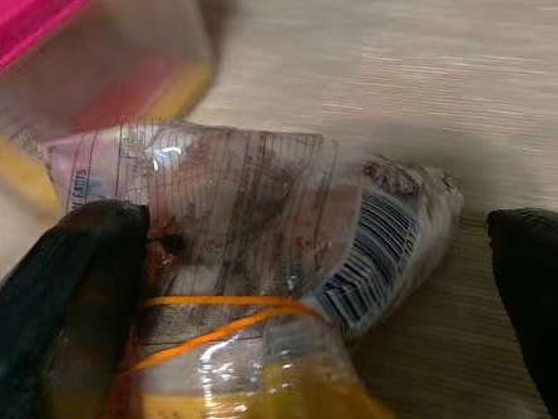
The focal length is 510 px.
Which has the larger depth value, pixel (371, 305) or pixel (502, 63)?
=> pixel (502, 63)
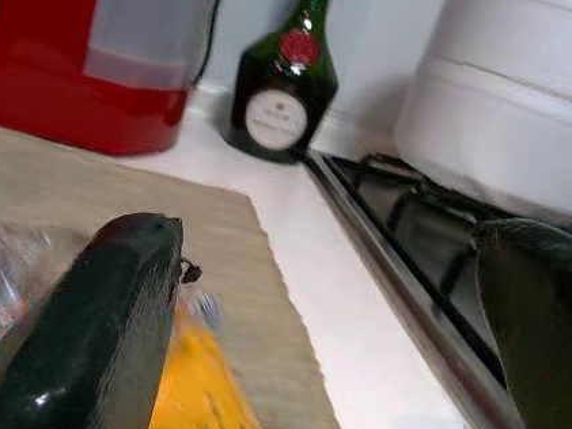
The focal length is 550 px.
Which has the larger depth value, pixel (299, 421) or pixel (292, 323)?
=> pixel (292, 323)
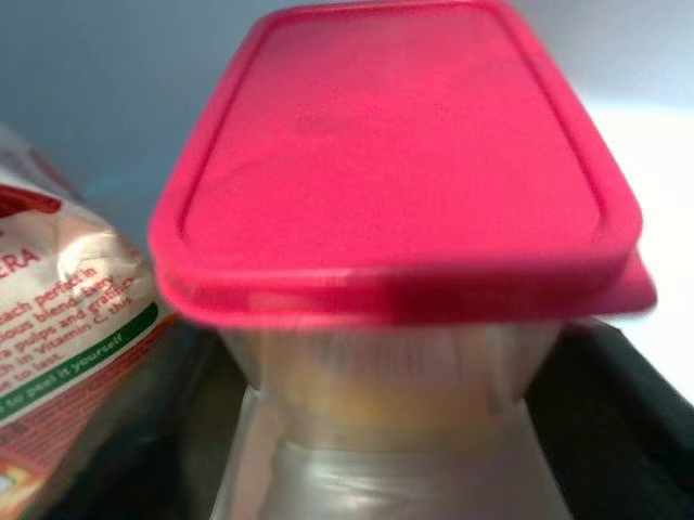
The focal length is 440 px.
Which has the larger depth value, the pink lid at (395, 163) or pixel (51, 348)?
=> pixel (51, 348)
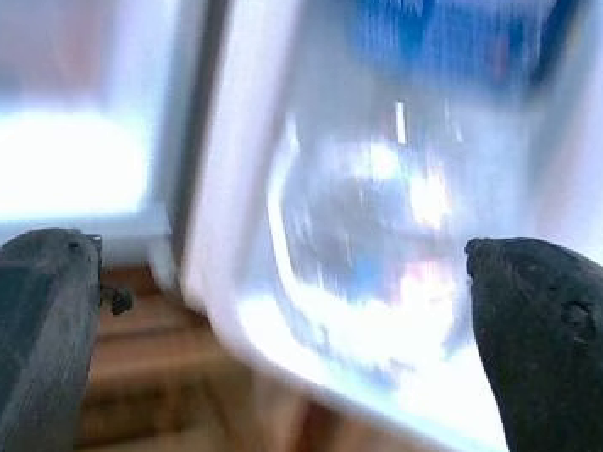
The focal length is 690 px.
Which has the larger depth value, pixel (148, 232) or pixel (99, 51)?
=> pixel (99, 51)
